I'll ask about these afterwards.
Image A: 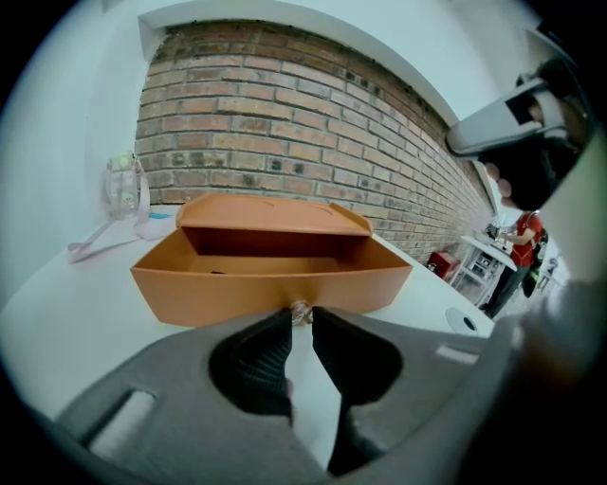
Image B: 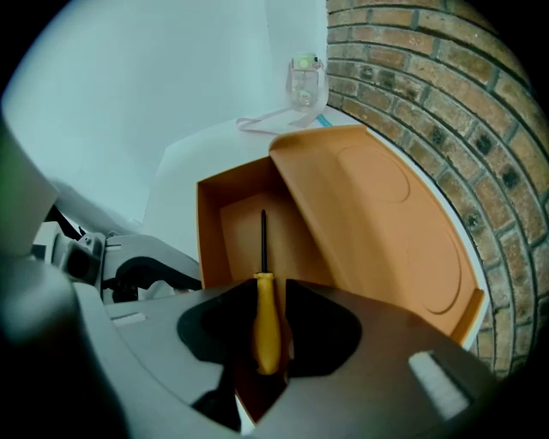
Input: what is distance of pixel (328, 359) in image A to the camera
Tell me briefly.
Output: It's about 0.075 m away.
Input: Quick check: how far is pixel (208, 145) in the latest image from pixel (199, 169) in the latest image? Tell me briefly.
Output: Around 0.099 m.
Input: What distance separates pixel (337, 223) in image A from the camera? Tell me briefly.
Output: About 0.203 m from the camera.
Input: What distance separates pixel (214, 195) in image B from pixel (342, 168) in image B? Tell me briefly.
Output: Somewhere around 0.152 m.
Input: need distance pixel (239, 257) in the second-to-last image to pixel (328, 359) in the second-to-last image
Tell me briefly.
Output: Around 0.157 m.
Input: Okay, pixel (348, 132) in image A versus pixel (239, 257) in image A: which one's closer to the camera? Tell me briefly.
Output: Pixel (239, 257) in image A sits closer.
